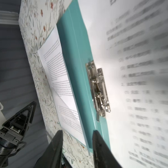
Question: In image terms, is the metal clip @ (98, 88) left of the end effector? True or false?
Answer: false

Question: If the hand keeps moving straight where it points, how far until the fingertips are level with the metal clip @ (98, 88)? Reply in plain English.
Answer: The axial distance from the jaws to the metal clip @ (98, 88) is 3.1in.

